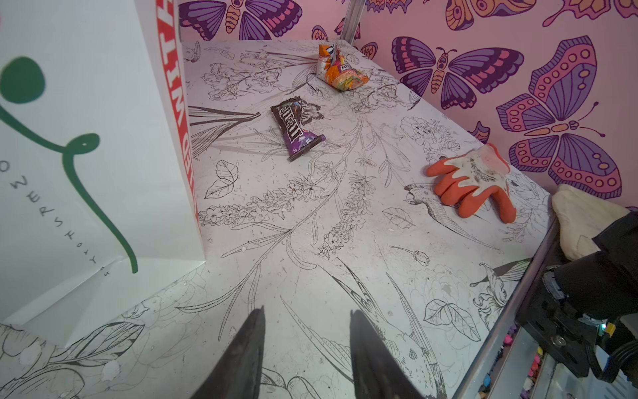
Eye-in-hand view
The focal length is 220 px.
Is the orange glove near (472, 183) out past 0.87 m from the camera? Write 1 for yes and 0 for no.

0

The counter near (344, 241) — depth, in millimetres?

About 284 mm.

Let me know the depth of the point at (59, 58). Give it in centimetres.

8.3 cm.

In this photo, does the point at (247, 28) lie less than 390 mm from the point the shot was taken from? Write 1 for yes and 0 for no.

0

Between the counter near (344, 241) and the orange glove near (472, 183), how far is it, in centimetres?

Approximately 26.6 cm.

